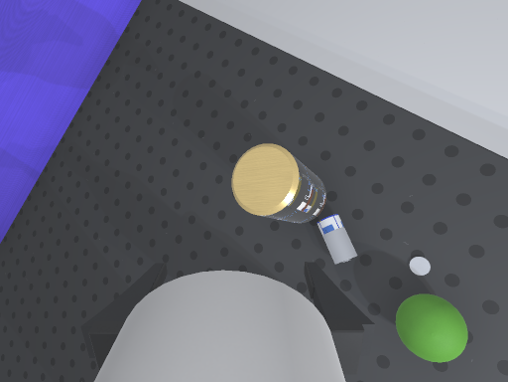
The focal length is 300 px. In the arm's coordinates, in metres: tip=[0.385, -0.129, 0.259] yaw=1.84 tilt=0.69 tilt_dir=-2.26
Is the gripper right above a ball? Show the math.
Ball: pixel (432, 327)
Going straight down, the gripper lands at: (321, 254)
Gap right in the image ≈ 0.102 m
Gap up in the image ≈ -0.057 m
Image right, in the arm's axes = (cos(yaw), sin(yaw)) = (cos(1.84), sin(1.84)) = (-0.266, 0.964)
Image up, in the arm's axes = (-sin(yaw), cos(yaw)) = (-0.964, -0.266)
Move = gap right × image right + gap up × image up = 0.102 × (-0.266, 0.964) + (-0.057) × (-0.964, -0.266) = (0.028, 0.113) m
Goal = tip + move = (0.385, -0.129) + (0.028, 0.113) = (0.413, -0.016) m
Length of the move = √(0.028² + 0.113²) = 0.116 m
Lined up (within 0.02 m)? 0.116 ≥ 0.02, so no
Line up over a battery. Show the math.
Battery: pixel (336, 239)
Going straight down, the gripper lands at: (321, 254)
Gap right in the image ≈ 0.023 m
Gap up in the image ≈ 0.018 m
Image right, in the arm's axes = (cos(yaw), sin(yaw)) = (cos(1.84), sin(1.84)) = (-0.266, 0.964)
Image up, in the arm's axes = (-sin(yaw), cos(yaw)) = (-0.964, -0.266)
Move = gap right × image right + gap up × image up = 0.023 × (-0.266, 0.964) + 0.018 × (-0.964, -0.266) = (-0.023, 0.017) m
Goal = tip + move = (0.385, -0.129) + (-0.023, 0.017) = (0.362, -0.112) m
Length of the move = √((-0.023)² + 0.017²) = 0.029 m
Lined up already (within 0.02 m)? 0.029 ≥ 0.02, so no
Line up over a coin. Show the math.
Coin: pixel (419, 266)
Going straight down, the gripper lands at: (321, 254)
Gap right in the image ≈ 0.101 m
Gap up in the image ≈ -0.010 m
Image right, in the arm's axes = (cos(yaw), sin(yaw)) = (cos(1.84), sin(1.84)) = (-0.266, 0.964)
Image up, in the arm's axes = (-sin(yaw), cos(yaw)) = (-0.964, -0.266)
Move = gap right × image right + gap up × image up = 0.101 × (-0.266, 0.964) + (-0.010) × (-0.964, -0.266) = (-0.017, 0.100) m
Goal = tip + move = (0.385, -0.129) + (-0.017, 0.100) = (0.368, -0.029) m
Length of the move = √((-0.017)² + 0.100²) = 0.101 m
Lined up already (within 0.02 m)? 0.101 ≥ 0.02, so no
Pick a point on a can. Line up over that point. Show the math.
Can: pixel (277, 185)
Going straight down, the gripper lands at: (321, 254)
Gap right in the image ≈ -0.009 m
Gap up in the image ≈ 0.063 m
Image right, in the arm's axes = (cos(yaw), sin(yaw)) = (cos(1.84), sin(1.84)) = (-0.266, 0.964)
Image up, in the arm's axes = (-sin(yaw), cos(yaw)) = (-0.964, -0.266)
Move = gap right × image right + gap up × image up = -0.009 × (-0.266, 0.964) + 0.063 × (-0.964, -0.266) = (-0.058, -0.025) m
Goal = tip + move = (0.385, -0.129) + (-0.058, -0.025) = (0.327, -0.154) m
Length of the move = √((-0.058)² + (-0.025)²) = 0.063 m
Lined up already (within 0.02 m)? 0.063 ≥ 0.02, so no
